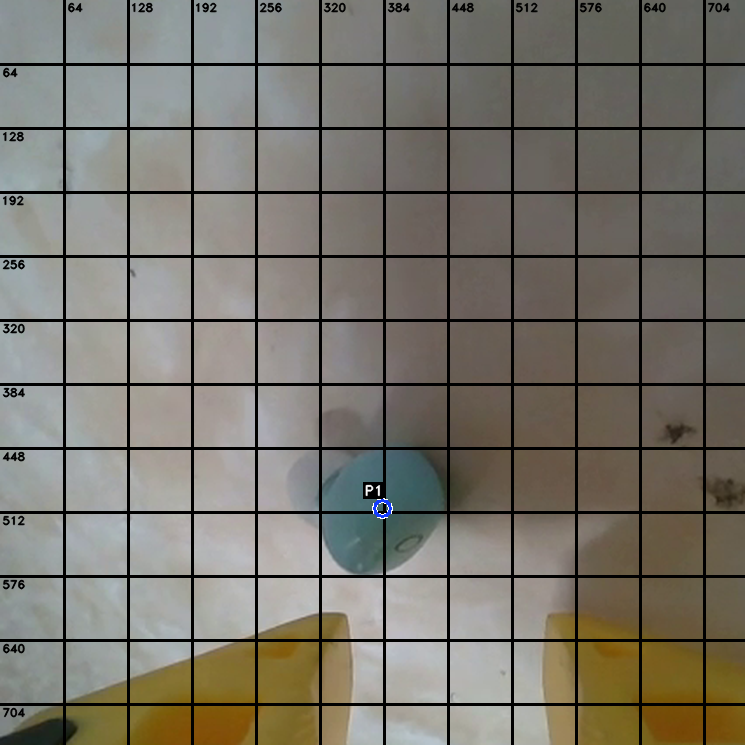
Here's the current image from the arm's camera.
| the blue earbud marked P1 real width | 1.8 cm |
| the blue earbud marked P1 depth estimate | 9.3 cm |
